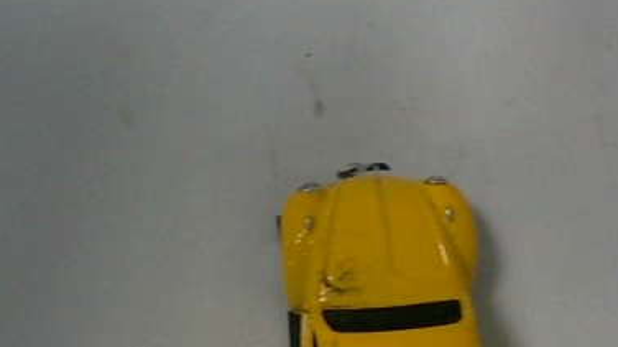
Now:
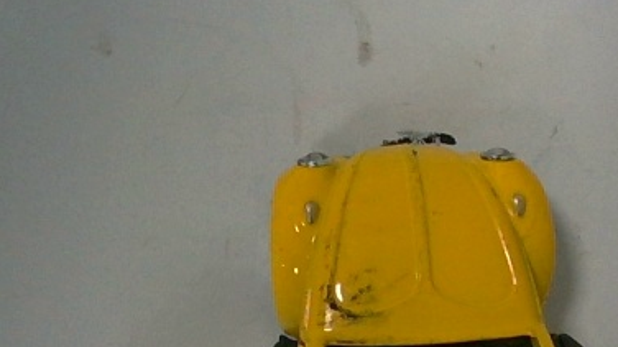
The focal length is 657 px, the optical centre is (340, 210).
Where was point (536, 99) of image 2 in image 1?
[445, 132]
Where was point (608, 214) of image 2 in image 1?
[503, 210]
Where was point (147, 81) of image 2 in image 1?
[161, 142]
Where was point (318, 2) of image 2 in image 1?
[281, 74]
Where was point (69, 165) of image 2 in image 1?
[110, 208]
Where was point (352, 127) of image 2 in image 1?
[314, 163]
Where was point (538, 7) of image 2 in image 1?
[441, 65]
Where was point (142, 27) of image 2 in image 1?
[153, 102]
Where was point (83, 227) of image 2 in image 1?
[125, 252]
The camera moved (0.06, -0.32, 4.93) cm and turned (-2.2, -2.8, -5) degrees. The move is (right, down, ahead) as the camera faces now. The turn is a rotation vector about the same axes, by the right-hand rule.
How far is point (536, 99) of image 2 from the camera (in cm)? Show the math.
Same point in image 1: (445, 132)
Lens distortion: small
Without the rotation = (445, 132) rotated by (2.2, 2.8, 5) degrees = (486, 116)
Shift in x = 486 - 536 = -50 px
Pixels from centre = 486 - 340 = 146 px
Depth = (focal length × move right - pixels from centre × move ahead) / shift = (657 × 0.06 - 146 × 4.93) / (-50) = (39.42 - 719.78) / (-50) = -680.36 / (-50) = 13.6 cm
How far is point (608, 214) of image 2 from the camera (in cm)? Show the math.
Same point in image 1: (503, 210)
Lens distortion: small
Without the rotation = (503, 210) rotated by (2.2, 2.8, 5) degrees = (538, 200)
Shift in x = 538 - 608 = -70 px
Pixels from centre = 538 - 340 = 198 px
Depth = (focal length × move right - pixels from centre × move ahead) / shift = (657 × 0.06 - 198 × 4.93) / (-70) = (39.42 - 976.14) / (-70) = -936.72 / (-70) = 13.4 cm
